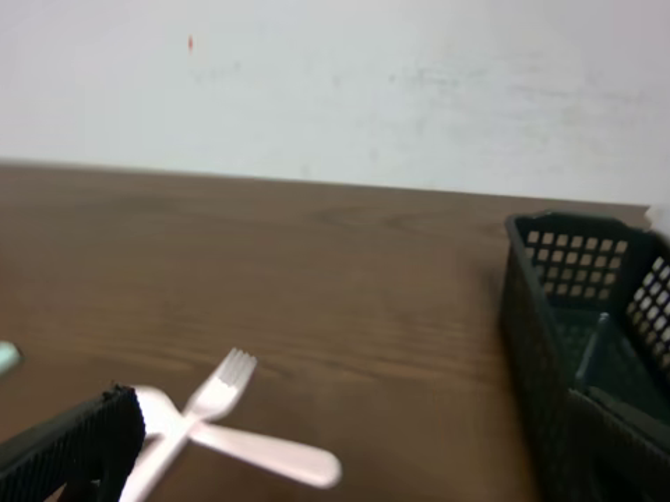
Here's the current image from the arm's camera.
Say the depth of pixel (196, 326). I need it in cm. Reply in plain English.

36.4 centimeters.

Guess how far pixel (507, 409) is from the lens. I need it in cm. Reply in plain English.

About 30.5 centimeters from the camera.

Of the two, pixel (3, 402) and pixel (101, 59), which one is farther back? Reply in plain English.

My answer is pixel (101, 59).

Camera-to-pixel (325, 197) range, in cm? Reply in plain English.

About 58.7 centimeters from the camera.

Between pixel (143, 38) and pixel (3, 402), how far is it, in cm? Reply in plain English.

My estimate is 43.5 centimeters.

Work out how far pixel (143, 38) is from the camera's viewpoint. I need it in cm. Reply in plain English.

It's about 54.7 centimeters away.

